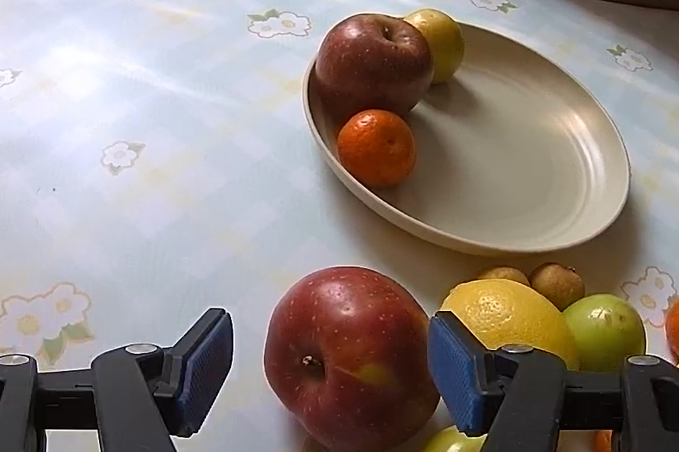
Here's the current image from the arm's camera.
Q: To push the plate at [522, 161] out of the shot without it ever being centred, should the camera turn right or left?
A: Left
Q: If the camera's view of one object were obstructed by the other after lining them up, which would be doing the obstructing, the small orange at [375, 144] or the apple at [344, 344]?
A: The apple
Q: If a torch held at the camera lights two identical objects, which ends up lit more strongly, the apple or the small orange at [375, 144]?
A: The apple
